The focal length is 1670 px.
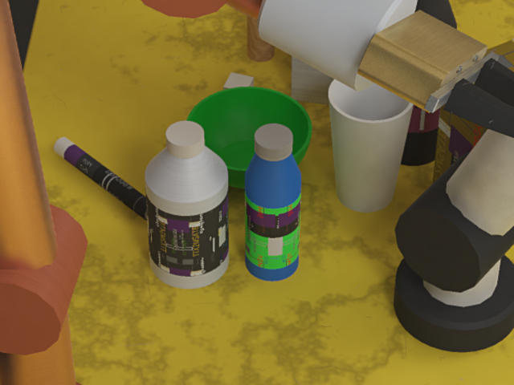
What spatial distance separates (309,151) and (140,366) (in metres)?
0.291

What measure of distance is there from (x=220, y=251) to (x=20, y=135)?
380mm

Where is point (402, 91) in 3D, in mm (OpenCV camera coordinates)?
(84, -58, 969)

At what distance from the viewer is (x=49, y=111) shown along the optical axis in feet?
5.093

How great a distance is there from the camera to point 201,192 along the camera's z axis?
132.4cm

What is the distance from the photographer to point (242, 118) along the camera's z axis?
1.518 meters

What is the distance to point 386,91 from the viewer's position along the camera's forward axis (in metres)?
1.431

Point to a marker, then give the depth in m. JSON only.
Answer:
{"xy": [102, 176], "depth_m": 1.468}

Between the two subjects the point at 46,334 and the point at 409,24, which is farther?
the point at 46,334

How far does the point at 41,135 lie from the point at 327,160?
0.262 metres

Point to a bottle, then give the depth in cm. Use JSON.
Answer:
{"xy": [272, 206], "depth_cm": 133.8}

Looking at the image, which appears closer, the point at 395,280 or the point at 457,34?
the point at 457,34

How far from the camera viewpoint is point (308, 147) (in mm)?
1519

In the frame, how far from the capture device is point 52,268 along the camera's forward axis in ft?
3.637

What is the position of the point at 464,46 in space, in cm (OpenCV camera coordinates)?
(12.6, -8.9, 101.4)

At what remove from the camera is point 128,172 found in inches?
58.82

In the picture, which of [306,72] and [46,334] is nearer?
[46,334]

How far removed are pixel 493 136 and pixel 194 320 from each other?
31.0 cm

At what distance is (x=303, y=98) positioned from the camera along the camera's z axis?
1.560m
